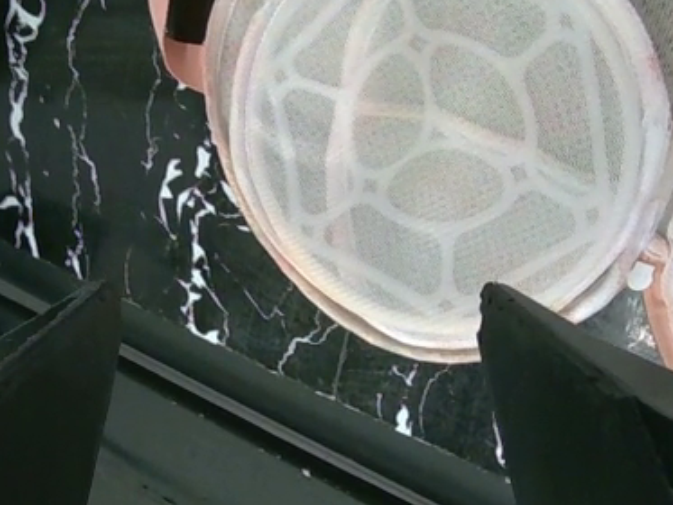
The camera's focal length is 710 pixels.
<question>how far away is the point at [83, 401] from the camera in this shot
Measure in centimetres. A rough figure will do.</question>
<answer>13 centimetres</answer>
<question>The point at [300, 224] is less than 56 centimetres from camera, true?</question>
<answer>yes</answer>
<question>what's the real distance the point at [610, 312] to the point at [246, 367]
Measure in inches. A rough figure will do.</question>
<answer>7 inches</answer>
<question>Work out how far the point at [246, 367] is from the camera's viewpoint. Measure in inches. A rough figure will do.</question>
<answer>13 inches</answer>
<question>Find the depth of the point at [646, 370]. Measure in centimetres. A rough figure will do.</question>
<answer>10 centimetres</answer>
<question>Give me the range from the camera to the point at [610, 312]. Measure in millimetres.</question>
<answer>249 millimetres</answer>
